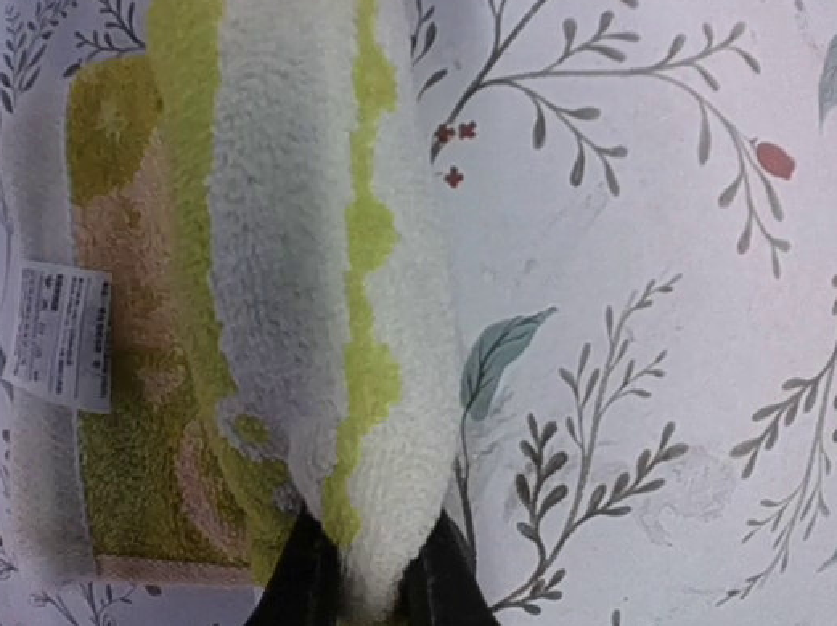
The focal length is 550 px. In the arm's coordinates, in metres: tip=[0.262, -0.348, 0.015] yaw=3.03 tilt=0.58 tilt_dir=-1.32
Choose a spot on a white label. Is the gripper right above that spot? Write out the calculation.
White label: pixel (60, 363)
Spot straight below the gripper: (373, 516)
Gap right in the image ≈ -0.085 m
Gap up in the image ≈ 0.023 m
Image right, in the arm's axes = (cos(yaw), sin(yaw)) = (cos(3.03), sin(3.03)) = (-0.994, 0.111)
Image up, in the arm's axes = (-sin(yaw), cos(yaw)) = (-0.111, -0.994)
Move = gap right × image right + gap up × image up = -0.085 × (-0.994, 0.111) + 0.023 × (-0.111, -0.994) = (0.082, -0.032) m
New position = tip + move = (0.262, -0.348) + (0.082, -0.032) = (0.344, -0.380) m
Length of the move = √(0.082² + (-0.032)²) = 0.088 m
Lined up (within 0.02 m)? 0.088 ≥ 0.02, so no
